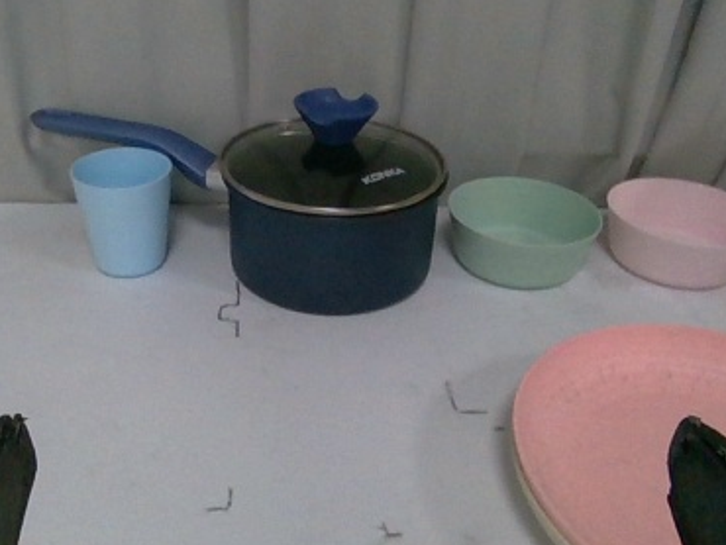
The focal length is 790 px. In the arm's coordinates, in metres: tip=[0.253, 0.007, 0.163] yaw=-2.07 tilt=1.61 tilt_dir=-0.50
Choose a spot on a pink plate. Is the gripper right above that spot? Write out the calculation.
Pink plate: pixel (605, 398)
Going straight down, the gripper lands: below the image
Gap right in the image ≈ 0.210 m
Gap up in the image ≈ 0.305 m
Image right, in the arm's axes = (cos(yaw), sin(yaw)) = (cos(-2.07), sin(-2.07)) = (-0.479, -0.878)
Image up, in the arm's axes = (-sin(yaw), cos(yaw)) = (0.878, -0.479)
Move = gap right × image right + gap up × image up = 0.210 × (-0.479, -0.878) + 0.305 × (0.878, -0.479) = (0.167, -0.330) m
New position = tip + move = (0.253, 0.007) + (0.167, -0.330) = (0.420, -0.323) m
Distance to move = √(0.167² + (-0.330)²) = 0.370 m
Lined up (within 0.02 m)? 0.370 ≥ 0.02, so no
